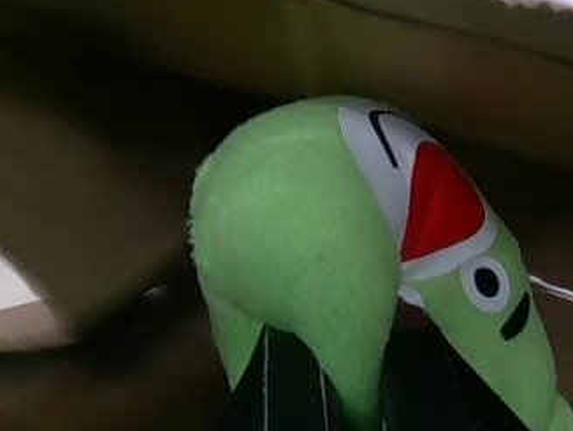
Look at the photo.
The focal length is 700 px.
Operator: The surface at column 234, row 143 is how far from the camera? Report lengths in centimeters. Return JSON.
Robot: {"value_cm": 9.5}
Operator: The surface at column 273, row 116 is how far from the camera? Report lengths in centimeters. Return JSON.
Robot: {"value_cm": 9.7}
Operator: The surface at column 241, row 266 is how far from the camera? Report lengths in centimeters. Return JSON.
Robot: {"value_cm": 8.7}
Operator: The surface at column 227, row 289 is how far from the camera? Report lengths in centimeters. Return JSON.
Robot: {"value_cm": 9.0}
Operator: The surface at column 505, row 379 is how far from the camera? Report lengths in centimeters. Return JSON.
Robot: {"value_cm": 10.1}
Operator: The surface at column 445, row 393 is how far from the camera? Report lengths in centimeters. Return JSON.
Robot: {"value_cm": 7.1}
